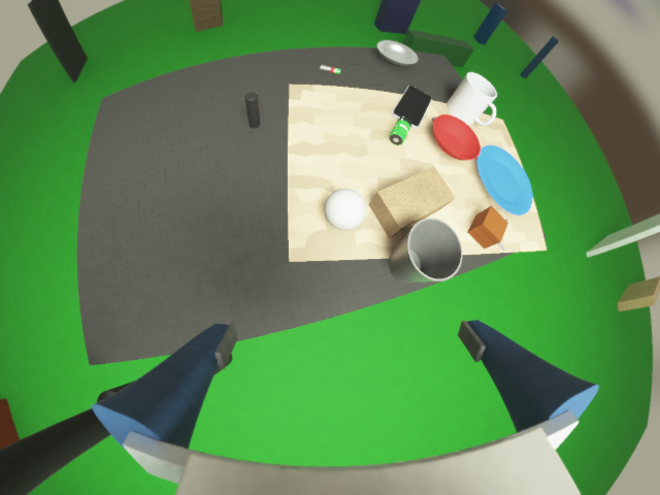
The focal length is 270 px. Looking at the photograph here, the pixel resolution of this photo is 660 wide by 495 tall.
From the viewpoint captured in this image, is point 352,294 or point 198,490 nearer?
point 198,490

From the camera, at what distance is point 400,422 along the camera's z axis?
44.70 inches

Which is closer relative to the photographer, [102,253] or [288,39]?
[102,253]

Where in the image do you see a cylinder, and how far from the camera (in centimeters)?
(253,109), 42.9 centimeters

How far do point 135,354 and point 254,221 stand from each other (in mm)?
314

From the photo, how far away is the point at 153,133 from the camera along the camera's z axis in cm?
44.8

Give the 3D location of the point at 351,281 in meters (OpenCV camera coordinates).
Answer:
(0.034, 0.055, 0.431)

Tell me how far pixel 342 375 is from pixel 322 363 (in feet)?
0.388

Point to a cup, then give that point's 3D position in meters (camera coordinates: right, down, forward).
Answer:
(427, 253), at (0.165, 0.010, 0.430)

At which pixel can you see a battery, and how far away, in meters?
[400, 131], 0.493 meters

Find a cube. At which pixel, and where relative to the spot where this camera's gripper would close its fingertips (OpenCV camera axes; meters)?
(488, 228), offset (0.290, -0.071, 0.337)

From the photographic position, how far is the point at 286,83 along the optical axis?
52.8 cm

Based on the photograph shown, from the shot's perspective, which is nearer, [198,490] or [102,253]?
[198,490]

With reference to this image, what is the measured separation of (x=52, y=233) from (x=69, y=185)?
352 mm

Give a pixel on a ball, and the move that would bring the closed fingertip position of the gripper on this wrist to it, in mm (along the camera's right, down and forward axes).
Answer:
[344,209], offset (13, -91, 288)

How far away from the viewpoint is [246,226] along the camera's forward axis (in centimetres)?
42.8

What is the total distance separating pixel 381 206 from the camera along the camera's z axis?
1.423 ft

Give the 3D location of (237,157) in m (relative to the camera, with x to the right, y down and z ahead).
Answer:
(-0.173, -0.169, 0.460)

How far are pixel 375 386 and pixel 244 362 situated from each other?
0.640 m

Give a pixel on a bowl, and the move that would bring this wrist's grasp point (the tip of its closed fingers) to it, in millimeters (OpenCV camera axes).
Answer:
[456,137], offset (296, -301, 453)

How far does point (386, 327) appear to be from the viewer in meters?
1.260

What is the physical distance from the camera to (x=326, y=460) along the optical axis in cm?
103.2

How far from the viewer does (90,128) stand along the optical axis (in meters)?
1.285
